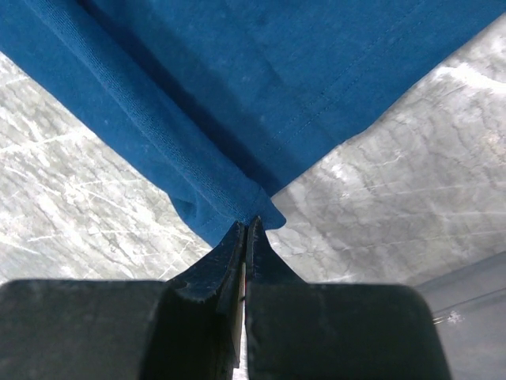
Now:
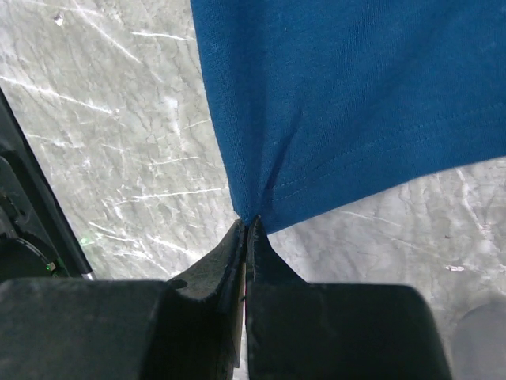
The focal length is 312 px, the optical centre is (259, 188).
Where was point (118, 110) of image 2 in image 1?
hidden
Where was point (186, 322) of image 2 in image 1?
on the gripper
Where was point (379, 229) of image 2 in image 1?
hidden
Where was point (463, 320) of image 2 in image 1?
hidden
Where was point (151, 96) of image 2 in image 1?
[56, 269]
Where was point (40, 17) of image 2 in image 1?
out of view
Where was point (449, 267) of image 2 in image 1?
hidden
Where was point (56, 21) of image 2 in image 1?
out of view
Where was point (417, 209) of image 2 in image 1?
hidden
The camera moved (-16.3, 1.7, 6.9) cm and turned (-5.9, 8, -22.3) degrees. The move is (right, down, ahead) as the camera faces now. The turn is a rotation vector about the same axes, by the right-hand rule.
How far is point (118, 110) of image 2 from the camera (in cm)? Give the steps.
In image 1: hidden, so can't triangulate
Depth: about 19.0 cm
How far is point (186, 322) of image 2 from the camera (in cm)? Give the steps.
In image 1: it moves with the camera, so can't triangulate
Depth: about 4.3 cm
